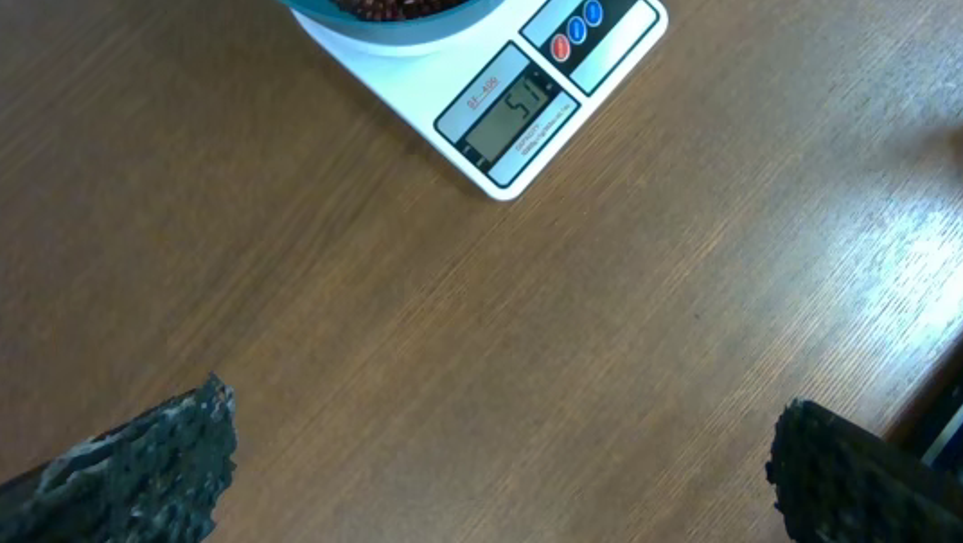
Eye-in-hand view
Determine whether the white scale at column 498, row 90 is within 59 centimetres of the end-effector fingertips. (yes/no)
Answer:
yes
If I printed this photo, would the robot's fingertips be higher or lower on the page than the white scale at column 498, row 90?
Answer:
lower
